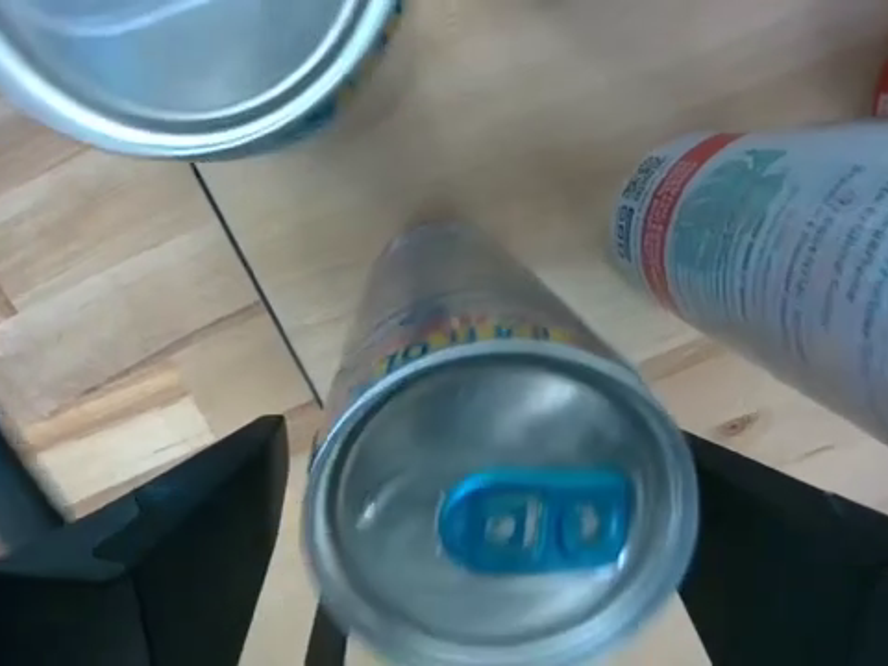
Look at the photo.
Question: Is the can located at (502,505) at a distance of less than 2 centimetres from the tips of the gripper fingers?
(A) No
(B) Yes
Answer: (A) No

